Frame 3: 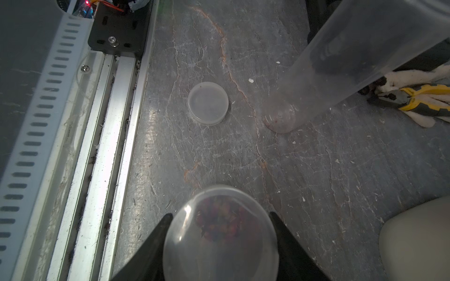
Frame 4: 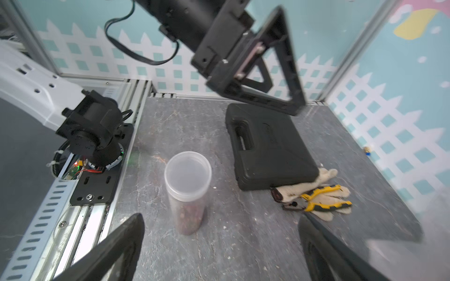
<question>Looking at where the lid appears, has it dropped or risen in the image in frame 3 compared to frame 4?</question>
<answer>risen</answer>
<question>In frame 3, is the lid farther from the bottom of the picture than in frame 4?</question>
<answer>yes</answer>
